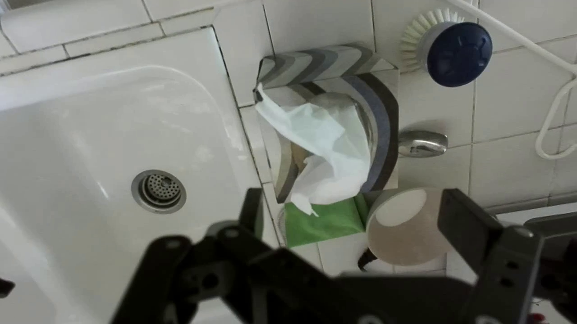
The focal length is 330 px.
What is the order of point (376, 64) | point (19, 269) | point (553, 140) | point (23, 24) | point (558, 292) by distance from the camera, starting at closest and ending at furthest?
1. point (558, 292)
2. point (376, 64)
3. point (23, 24)
4. point (553, 140)
5. point (19, 269)

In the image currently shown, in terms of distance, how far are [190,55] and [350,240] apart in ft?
1.10

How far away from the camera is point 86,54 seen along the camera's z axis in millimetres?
368

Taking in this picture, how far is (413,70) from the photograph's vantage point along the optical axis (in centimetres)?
37.6

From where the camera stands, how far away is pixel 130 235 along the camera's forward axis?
727 mm

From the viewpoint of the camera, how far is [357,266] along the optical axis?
52.4 centimetres

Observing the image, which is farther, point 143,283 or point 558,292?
point 558,292

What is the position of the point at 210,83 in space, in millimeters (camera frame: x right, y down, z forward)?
(-92, -92, 382)

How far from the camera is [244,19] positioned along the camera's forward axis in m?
0.35

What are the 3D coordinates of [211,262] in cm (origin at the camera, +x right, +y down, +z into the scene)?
(-2.6, 3.4, 11.1)

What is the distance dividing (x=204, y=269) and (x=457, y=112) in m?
0.39

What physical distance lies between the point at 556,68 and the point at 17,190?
761 millimetres

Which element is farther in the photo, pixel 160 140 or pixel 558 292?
pixel 160 140

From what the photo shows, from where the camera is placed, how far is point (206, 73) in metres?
0.38

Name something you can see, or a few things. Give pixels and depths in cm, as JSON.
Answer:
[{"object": "green cloth", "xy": [322, 222], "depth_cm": 45.7}, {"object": "bowl", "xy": [405, 234], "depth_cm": 46.3}, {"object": "sink", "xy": [113, 135], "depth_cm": 61.2}, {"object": "crumpled white tissue", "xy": [333, 144], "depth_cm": 21.1}, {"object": "tissue box", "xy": [383, 121], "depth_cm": 26.6}, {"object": "blue-capped brush", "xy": [459, 54], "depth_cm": 30.0}]

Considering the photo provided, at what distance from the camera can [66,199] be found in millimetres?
609

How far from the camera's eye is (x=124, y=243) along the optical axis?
723 millimetres

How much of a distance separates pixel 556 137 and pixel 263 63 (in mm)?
381
